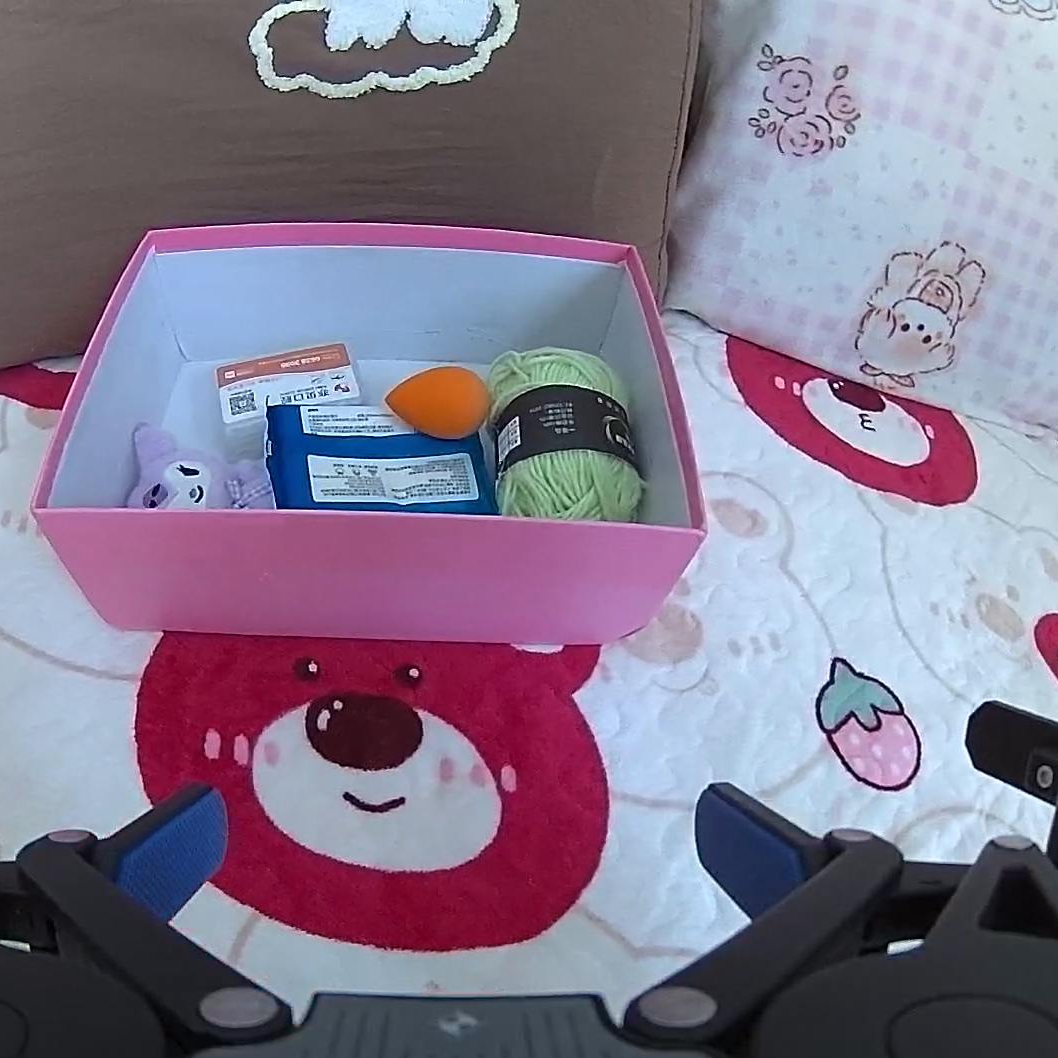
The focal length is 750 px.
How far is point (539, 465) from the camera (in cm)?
35.9
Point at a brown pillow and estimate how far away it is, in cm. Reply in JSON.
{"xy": [47, 201], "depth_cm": 36.7}
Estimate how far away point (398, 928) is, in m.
0.304
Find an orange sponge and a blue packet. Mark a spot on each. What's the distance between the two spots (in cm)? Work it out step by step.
Orange sponge: at (437, 398), depth ≈ 38.6 cm
Blue packet: at (382, 476), depth ≈ 39.1 cm
Offset across the image ≈ 5.1 cm
Depth offset = 39.1 − 38.6 = 0.5 cm
Straight-line distance = √(offset across the image² + depth offset²) = √(5.1² + 0.5²) = 5.1 cm
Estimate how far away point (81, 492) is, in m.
0.324
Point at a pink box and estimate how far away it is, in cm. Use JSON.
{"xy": [367, 586], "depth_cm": 33.0}
